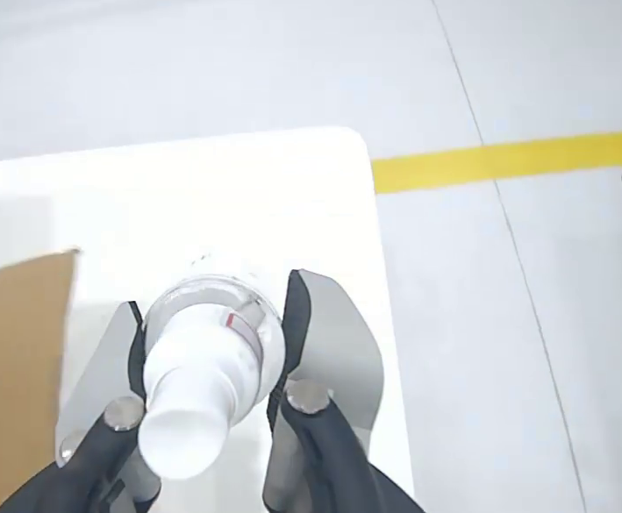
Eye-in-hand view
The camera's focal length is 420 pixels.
[request] Please report the distance between the lens and the point at 516,143.
[A] 118.3 cm
[B] 69.0 cm
[reply] A
[request] How distant is the point at 516,143 from the point at 421,309?
[A] 84.7 cm
[B] 138.5 cm
[C] 31.7 cm
[D] 51.8 cm
[reply] D
[request] Estimate how far from the lens the point at 423,48 is.
[A] 244.1 cm
[B] 126.9 cm
[reply] B
[request] From where the camera stands, is the point at 183,500 or the point at 421,309 closer?
[A] the point at 183,500
[B] the point at 421,309
[reply] A
[request] Estimate depth: the point at 499,343.
[A] 61.4 cm
[B] 99.6 cm
[C] 23.3 cm
[D] 37.9 cm
[reply] B
[request] camera to the point at 382,156 longer than camera to the point at 177,162?
[A] No
[B] Yes
[reply] B
